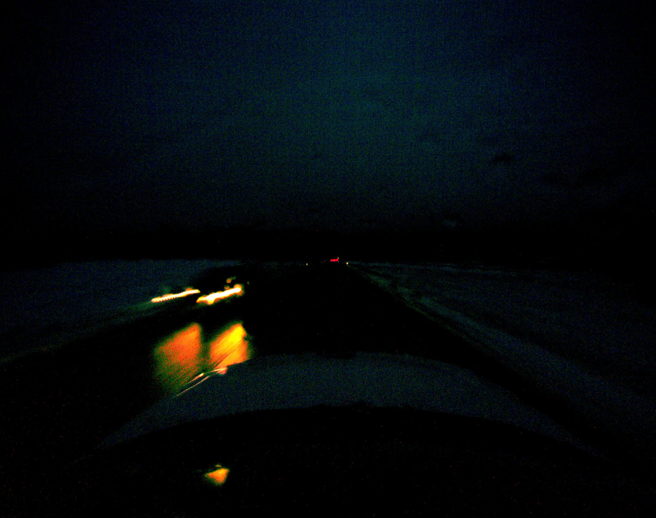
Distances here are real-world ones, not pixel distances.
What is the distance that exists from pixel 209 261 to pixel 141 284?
9.64 m

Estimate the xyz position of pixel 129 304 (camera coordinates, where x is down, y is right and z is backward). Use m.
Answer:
(1.95, -8.53, -10.31)

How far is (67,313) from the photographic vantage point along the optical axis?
8.30 meters

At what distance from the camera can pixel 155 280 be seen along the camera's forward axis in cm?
1602

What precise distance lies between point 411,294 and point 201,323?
8.60 m

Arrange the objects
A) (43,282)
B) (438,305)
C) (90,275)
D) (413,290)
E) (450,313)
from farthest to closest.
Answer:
(90,275) > (43,282) > (413,290) > (438,305) > (450,313)

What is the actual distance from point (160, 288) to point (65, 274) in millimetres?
13867

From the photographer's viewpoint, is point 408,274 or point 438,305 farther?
point 408,274

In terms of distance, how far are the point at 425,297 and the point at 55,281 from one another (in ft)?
71.7

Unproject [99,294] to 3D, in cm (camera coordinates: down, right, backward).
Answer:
(164, -1051, -1109)

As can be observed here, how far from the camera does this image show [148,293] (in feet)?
40.0

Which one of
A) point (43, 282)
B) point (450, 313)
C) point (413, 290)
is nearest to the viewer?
point (450, 313)

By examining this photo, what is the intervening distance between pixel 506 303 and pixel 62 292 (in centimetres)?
2095

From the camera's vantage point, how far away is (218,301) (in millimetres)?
7931

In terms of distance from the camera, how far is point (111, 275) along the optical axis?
20543mm

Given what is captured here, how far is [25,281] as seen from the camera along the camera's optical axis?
14876 millimetres

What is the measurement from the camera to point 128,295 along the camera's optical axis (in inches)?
450

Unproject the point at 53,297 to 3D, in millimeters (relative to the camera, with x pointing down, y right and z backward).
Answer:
(1590, -11304, -9931)

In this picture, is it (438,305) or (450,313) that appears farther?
(438,305)

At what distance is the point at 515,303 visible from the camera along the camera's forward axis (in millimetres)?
12236

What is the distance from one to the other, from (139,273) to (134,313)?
1713 cm

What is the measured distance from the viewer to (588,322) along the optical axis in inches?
346

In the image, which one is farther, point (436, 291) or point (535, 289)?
point (535, 289)
